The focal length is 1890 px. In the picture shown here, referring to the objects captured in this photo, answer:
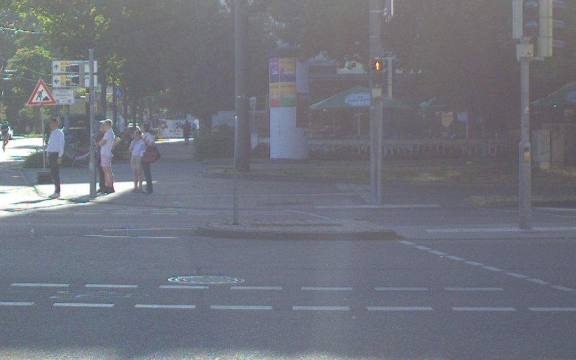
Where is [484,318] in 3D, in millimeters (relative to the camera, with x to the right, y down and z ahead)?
(1644, 1155, 15879)

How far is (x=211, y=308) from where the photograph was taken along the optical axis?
1636 cm

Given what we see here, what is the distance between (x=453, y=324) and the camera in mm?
15463

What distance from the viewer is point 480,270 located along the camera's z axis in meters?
20.2

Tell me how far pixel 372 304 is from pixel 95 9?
6058cm

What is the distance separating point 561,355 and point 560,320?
2.33m

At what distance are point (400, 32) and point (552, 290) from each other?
2744 centimetres

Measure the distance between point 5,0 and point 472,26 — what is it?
117 ft

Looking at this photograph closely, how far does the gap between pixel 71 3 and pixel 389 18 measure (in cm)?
3714

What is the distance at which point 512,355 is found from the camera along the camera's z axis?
1337 cm

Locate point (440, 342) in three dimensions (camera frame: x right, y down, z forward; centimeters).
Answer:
(114, 120, 1414)

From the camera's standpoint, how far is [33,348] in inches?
522

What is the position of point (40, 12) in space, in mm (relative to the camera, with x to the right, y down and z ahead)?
(-10369, -6969, 78771)

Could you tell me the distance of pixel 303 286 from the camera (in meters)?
18.6

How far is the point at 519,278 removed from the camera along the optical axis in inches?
766

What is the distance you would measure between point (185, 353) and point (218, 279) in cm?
590

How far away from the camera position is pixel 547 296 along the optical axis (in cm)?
1780

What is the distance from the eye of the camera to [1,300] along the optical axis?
652 inches
